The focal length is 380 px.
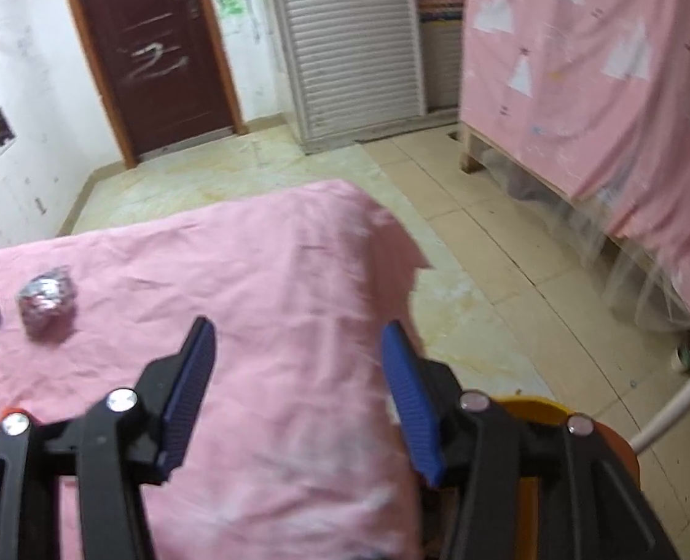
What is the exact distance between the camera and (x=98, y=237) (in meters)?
0.322

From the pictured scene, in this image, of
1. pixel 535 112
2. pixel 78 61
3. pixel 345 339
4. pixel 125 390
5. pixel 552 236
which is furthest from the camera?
pixel 78 61

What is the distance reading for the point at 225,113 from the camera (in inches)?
91.11

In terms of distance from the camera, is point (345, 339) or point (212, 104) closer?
point (345, 339)

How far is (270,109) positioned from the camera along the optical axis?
2.399 m

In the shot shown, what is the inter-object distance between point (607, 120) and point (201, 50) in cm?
228.4

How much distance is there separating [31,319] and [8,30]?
2.274 m

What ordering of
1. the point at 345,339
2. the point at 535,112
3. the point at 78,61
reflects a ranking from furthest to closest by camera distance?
1. the point at 78,61
2. the point at 535,112
3. the point at 345,339

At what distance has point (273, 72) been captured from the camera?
2.059m

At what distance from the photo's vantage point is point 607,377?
2.991ft

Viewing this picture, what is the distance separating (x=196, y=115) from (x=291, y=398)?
2579 mm

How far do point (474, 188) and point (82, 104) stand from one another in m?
2.466

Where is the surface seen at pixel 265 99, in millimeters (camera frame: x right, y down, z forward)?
(-528, -1229, 2335)

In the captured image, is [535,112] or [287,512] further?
[535,112]

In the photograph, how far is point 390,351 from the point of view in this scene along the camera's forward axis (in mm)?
115

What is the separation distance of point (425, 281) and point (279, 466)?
117.3 cm

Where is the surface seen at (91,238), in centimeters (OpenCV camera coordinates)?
(-25.7, -3.7, 32.2)

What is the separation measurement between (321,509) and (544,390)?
39.45 inches

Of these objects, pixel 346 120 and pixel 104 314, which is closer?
pixel 104 314

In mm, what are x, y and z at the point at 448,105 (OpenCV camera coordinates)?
(677, -1070, 2135)

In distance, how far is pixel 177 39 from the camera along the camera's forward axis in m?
1.872

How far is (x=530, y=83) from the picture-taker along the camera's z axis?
1.107 meters

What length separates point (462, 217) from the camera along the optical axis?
151.1cm
